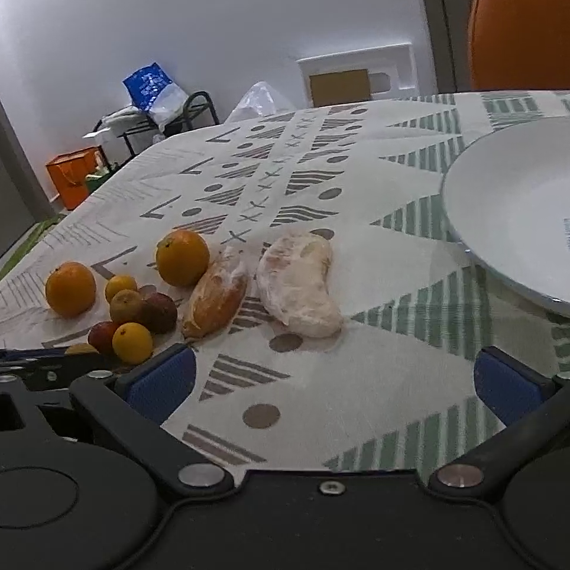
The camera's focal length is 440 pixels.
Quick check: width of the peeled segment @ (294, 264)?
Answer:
~1.5 in.
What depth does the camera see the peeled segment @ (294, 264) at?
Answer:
~10.6 in.
